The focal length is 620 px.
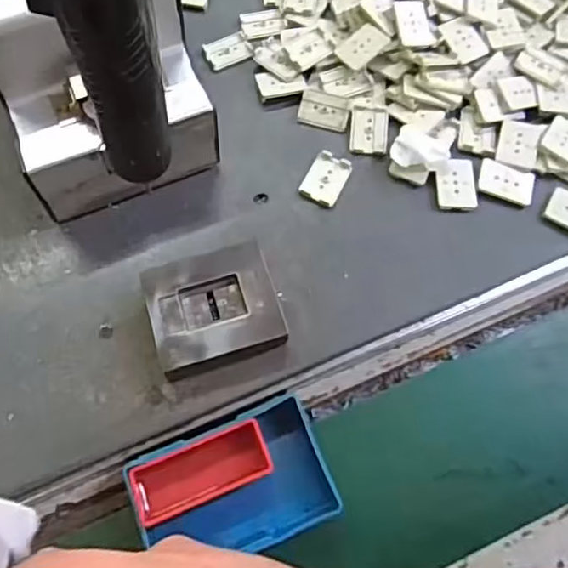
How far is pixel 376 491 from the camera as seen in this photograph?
0.464 metres

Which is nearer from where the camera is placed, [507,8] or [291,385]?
[291,385]

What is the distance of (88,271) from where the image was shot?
1.389 feet

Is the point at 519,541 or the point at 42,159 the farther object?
the point at 519,541

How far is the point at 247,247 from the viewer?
41.1 cm

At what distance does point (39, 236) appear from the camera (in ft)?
1.408

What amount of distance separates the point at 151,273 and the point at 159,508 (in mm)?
135

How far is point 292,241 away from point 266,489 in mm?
154

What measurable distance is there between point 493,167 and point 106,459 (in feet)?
1.071

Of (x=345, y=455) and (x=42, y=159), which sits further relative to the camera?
(x=345, y=455)

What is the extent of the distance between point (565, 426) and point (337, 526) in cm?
16.4

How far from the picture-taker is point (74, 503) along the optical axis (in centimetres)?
41.2

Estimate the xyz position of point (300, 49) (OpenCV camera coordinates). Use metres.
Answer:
(0.013, -0.186, 0.466)

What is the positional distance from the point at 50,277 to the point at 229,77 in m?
0.204

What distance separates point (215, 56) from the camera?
1.561 feet

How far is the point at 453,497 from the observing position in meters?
0.450

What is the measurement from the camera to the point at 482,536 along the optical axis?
0.440 metres

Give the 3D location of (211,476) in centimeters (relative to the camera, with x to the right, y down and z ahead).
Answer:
(-4.6, 11.0, 40.4)

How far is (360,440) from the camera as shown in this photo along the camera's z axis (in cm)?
47.3

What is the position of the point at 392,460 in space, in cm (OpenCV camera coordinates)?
(7.0, 11.2, 46.5)

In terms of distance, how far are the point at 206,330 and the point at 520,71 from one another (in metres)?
0.313

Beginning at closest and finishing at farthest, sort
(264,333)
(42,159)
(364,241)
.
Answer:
1. (42,159)
2. (264,333)
3. (364,241)

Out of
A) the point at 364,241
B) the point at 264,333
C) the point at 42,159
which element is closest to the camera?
the point at 42,159
